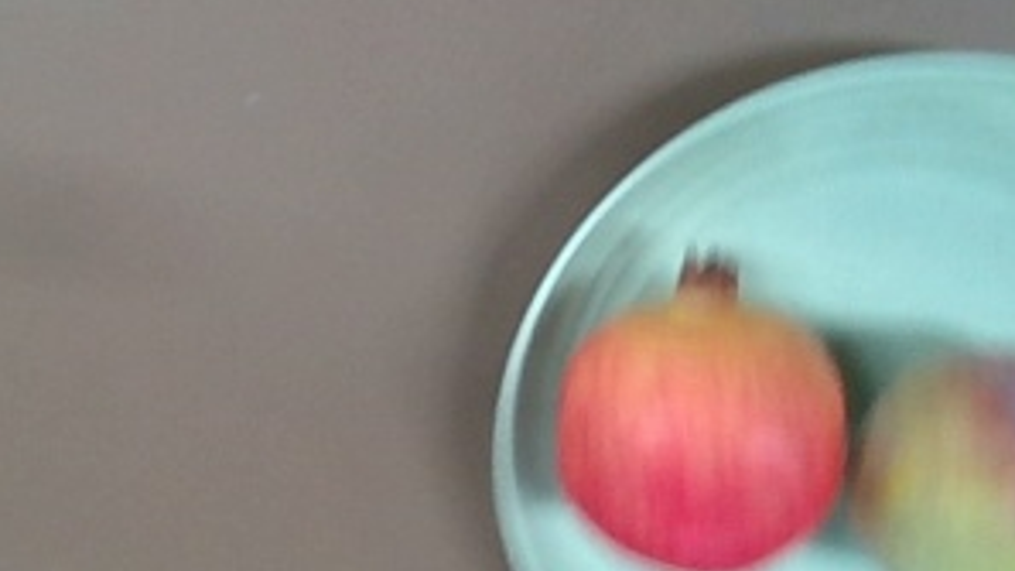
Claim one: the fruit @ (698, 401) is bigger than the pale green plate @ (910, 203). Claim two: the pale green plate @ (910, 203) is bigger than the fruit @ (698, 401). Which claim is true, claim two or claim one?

Claim two.

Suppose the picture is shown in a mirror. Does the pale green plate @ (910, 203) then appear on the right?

No.

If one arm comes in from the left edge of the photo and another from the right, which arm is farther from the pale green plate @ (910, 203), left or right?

Left.

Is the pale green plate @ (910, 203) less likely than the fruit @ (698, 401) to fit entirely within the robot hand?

Yes.

